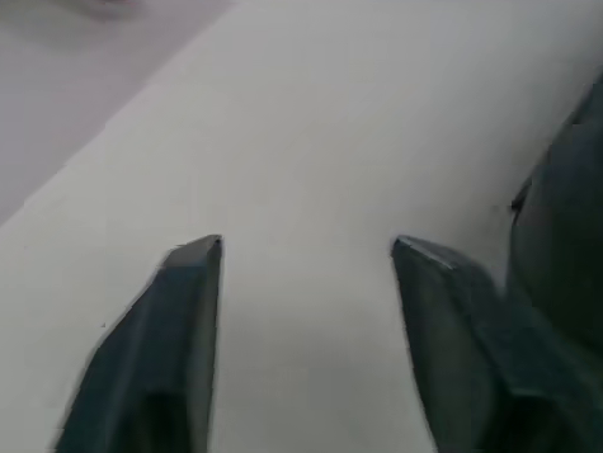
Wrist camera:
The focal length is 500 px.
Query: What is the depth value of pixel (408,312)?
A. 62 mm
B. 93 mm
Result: B. 93 mm
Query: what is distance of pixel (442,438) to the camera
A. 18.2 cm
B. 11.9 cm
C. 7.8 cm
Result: C. 7.8 cm
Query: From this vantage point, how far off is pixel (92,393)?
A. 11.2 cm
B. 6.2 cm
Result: B. 6.2 cm
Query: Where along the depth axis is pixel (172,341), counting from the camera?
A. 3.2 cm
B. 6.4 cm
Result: B. 6.4 cm
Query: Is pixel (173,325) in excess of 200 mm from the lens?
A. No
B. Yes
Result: A. No
